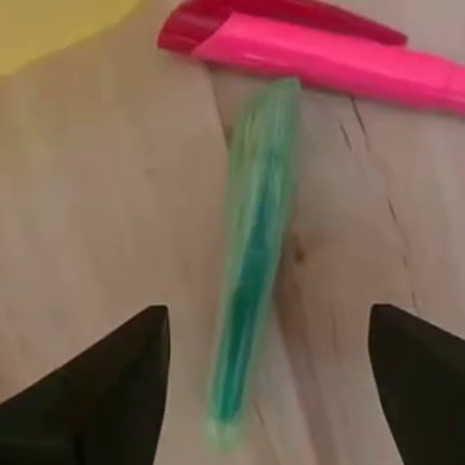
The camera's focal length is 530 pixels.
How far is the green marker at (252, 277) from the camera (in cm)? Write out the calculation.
True size ~ 8.7 cm
Opposite edges: (240, 434), (269, 82)
Size in pixels = sqrt((269 - 240)**2 + (434 - 82)**2) = 353 px
Distance = focal length * true size / size in pixels = 530 * 8.7 / 353 = 13.1 cm
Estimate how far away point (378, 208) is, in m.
0.127
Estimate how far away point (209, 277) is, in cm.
12.9
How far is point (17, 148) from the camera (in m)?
0.125
